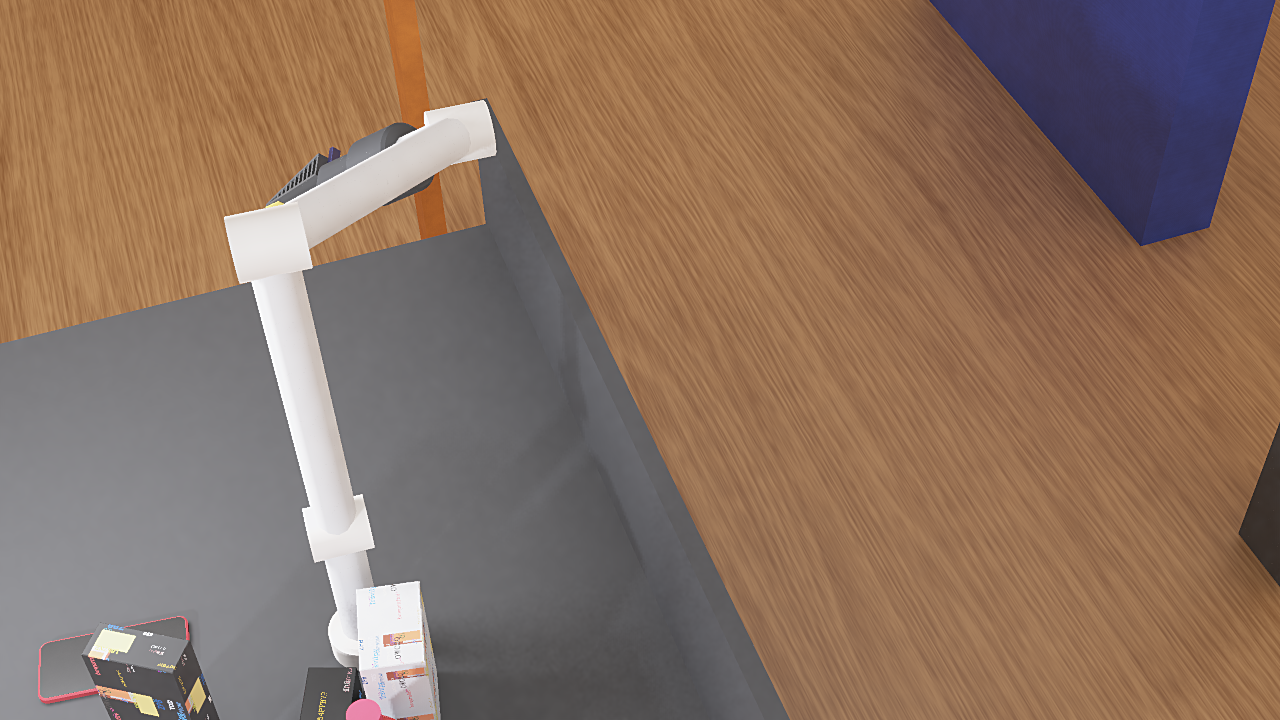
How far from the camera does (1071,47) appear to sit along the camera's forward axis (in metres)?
3.014

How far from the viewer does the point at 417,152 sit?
1450mm

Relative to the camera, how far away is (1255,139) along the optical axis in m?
3.173

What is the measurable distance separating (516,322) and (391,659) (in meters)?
0.608

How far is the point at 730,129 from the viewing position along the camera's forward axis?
10.608 ft

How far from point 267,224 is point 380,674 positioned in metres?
0.454

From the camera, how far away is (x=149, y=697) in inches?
58.61

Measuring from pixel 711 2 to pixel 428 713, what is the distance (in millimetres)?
2295

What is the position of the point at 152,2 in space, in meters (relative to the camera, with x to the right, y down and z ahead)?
(-1.051, -0.771, 3.591)

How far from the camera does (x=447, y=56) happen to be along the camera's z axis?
3.425 meters

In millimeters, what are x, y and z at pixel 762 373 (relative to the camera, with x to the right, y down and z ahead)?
(204, 22, 2772)

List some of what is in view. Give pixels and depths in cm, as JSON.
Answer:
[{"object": "box", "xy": [397, 652], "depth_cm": 149.8}]

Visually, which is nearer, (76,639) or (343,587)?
(343,587)

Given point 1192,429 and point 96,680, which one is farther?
point 1192,429

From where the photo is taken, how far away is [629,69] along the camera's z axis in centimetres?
337.9

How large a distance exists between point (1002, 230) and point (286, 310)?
1.948 m

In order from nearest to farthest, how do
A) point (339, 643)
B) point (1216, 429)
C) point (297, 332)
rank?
point (297, 332)
point (339, 643)
point (1216, 429)

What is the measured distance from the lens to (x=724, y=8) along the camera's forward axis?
3523 millimetres
